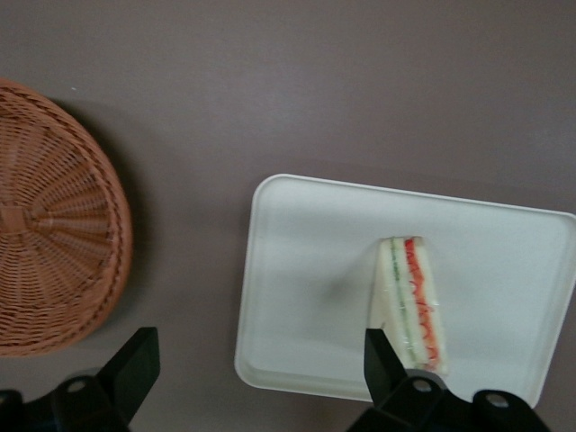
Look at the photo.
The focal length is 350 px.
(1) Give the pixel coordinates of the brown desk. Not visible? Then just say 'null'.
Solution: (314, 98)
(2) I'm wondering how far the spot at pixel (169, 36) is from the spot at pixel (234, 59). Spell it out.
Solution: seventy-one millimetres
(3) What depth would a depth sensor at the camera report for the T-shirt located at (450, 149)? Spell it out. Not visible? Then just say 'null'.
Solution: null
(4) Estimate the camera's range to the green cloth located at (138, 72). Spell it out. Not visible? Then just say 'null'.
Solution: null
(5) How far from the camera would you say the spot at pixel (394, 77) is? Spell it out.
Solution: three hundred sixty-seven millimetres
